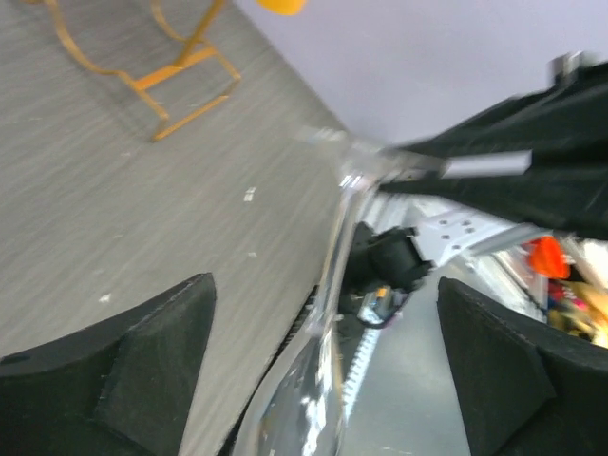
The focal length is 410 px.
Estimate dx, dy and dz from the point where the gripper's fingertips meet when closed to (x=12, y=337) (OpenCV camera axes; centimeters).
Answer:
(-26.0, 7.7, 22.2)

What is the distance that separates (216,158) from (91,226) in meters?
0.19

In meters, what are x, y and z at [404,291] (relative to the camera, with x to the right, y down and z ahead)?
(0.135, 0.085, 0.542)

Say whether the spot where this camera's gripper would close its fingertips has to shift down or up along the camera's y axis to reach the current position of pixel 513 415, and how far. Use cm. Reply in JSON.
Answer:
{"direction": "down", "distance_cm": 2.1}

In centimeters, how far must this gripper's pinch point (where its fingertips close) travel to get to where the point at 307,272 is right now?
44.7

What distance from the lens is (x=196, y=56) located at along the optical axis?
558 mm

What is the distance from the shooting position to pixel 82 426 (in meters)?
0.07

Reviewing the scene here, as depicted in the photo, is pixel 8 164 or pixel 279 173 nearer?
pixel 8 164

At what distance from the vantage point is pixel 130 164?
494 mm

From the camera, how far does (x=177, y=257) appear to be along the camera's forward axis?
0.49 meters

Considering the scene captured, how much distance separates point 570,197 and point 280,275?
18.18 inches

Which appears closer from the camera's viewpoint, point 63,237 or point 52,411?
point 52,411

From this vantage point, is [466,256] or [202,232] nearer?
[202,232]

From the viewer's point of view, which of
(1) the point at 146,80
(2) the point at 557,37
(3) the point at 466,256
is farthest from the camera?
(3) the point at 466,256

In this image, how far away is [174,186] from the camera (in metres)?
0.52

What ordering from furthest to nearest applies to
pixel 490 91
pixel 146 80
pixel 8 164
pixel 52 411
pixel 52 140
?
1. pixel 490 91
2. pixel 146 80
3. pixel 52 140
4. pixel 8 164
5. pixel 52 411

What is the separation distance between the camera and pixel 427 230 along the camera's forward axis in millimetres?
511

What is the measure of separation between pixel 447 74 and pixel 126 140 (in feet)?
1.68

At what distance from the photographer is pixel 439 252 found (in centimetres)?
50.7

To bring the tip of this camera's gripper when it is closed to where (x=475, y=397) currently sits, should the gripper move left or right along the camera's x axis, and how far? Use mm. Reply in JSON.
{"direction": "right", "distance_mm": 39}

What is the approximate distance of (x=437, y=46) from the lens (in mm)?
655

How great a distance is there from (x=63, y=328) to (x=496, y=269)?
0.80 meters

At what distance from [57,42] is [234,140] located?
233mm

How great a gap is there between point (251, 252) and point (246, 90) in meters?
0.27

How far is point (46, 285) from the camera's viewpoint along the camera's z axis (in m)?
0.40

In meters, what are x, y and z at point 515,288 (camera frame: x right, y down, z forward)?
(0.468, 0.134, 0.874)

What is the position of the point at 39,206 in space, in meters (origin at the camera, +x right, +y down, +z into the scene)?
(-0.261, -0.021, 0.421)
